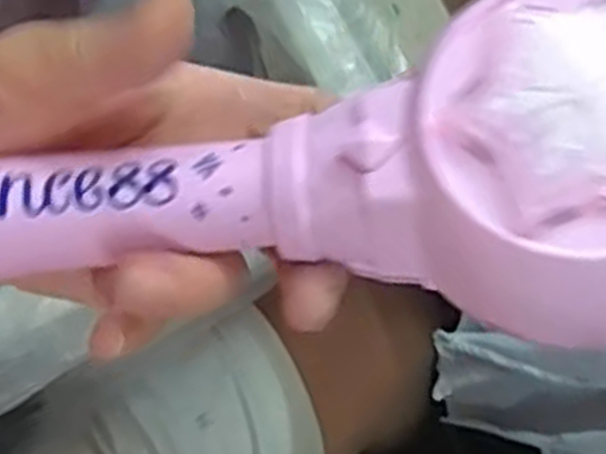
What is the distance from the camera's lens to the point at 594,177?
0.189 m

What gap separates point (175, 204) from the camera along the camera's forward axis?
0.233 metres

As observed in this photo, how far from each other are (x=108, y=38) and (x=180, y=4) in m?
0.023

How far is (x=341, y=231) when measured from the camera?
220mm

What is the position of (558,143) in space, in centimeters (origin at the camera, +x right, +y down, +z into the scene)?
(5.3, -1.7, 19.1)

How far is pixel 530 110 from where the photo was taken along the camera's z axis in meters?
0.196

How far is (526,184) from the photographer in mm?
193

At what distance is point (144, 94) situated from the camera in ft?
0.858

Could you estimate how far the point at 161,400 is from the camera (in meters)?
0.534

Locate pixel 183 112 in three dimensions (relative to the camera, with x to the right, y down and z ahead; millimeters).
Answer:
(-34, -33, 269)

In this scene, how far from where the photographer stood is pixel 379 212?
214 mm

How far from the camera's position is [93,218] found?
23.8 cm

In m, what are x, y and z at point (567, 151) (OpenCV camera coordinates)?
(0.054, -0.016, 0.190)

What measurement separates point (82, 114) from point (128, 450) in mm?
308

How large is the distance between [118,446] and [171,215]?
12.41 inches
